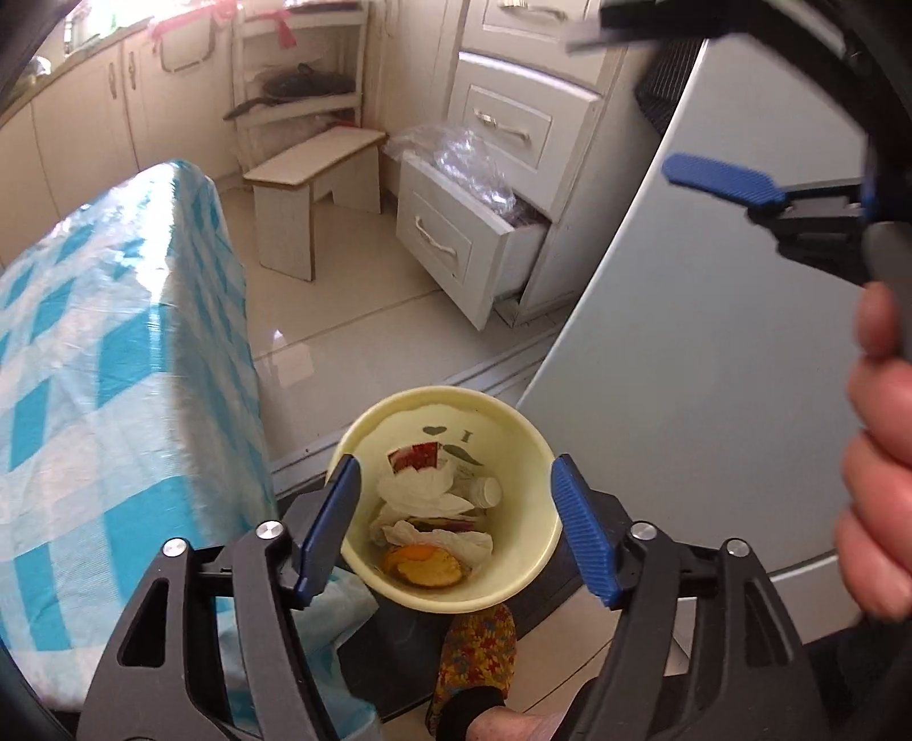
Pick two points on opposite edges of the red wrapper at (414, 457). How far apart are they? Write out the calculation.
Physical size ≈ 6.2 cm
Edges: (389, 461), (438, 454)
Size in pixels = √((438 − 389)² + (461 − 454)²) = 49 px
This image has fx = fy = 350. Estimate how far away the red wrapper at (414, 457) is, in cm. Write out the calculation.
Depth = focal length × physical size ÷ size in pixels = 350 × 6.2 ÷ 49 = 44.3 cm
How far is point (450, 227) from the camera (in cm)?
57.0
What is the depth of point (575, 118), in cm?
36.7
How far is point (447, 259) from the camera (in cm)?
61.6
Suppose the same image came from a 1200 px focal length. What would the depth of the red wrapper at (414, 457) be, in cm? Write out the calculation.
Depth = focal length × physical size ÷ size in pixels = 1200 × 6.2 ÷ 49 = 151.8 cm
